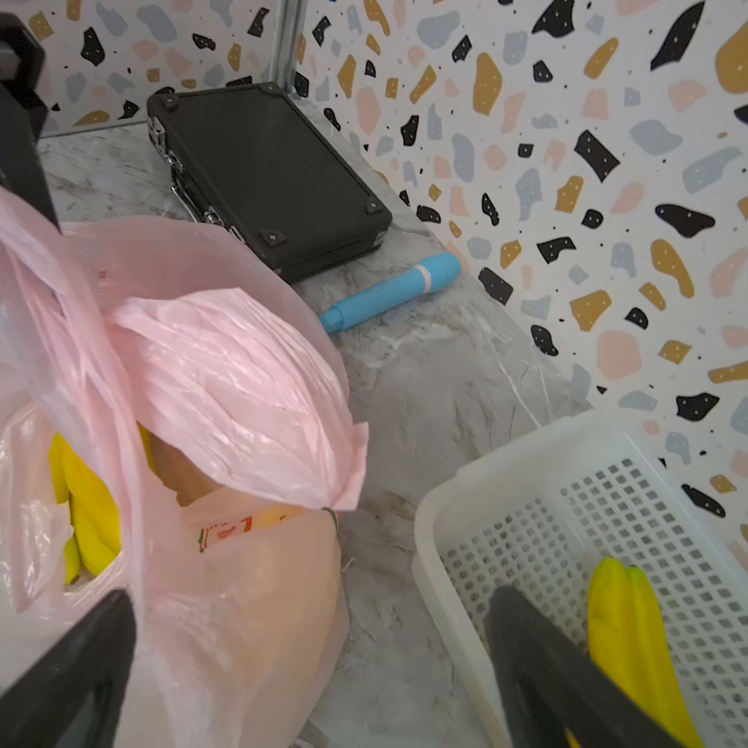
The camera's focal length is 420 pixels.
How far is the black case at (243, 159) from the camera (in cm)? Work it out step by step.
Actual size: about 30.6 cm
Edges: (183, 92), (337, 264)
Apparent size = sqrt((337 - 183)^2 + (264 - 92)^2) = 231 px
Distance = focal length * actual size / apparent size = 420 * 30.6 / 231 = 55.6 cm
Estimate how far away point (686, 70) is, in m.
0.386
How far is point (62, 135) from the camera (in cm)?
56.1
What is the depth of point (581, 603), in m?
0.404
